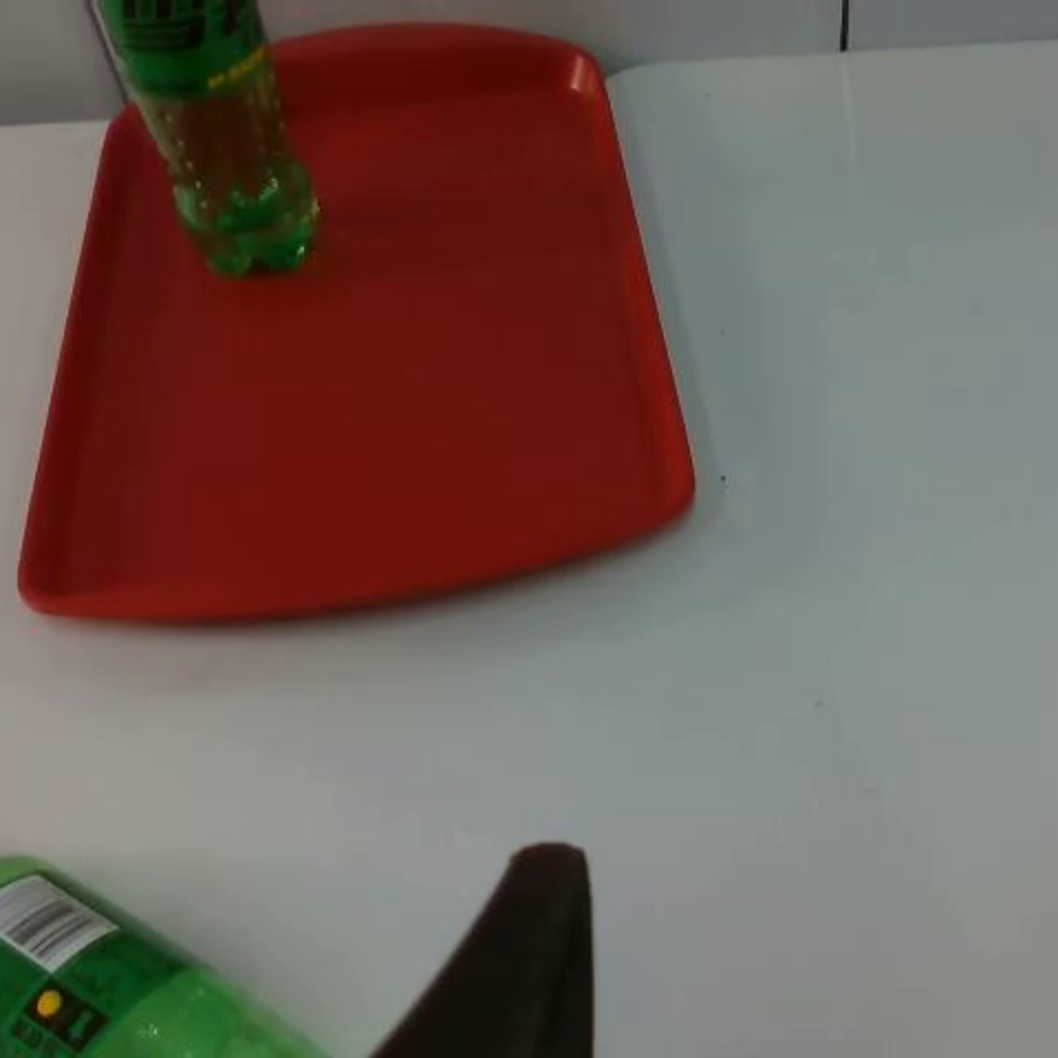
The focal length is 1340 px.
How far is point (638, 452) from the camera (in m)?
0.538
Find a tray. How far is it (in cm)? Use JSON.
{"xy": [384, 419], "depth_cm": 56.1}
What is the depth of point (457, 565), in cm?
48.0
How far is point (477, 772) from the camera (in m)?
0.449
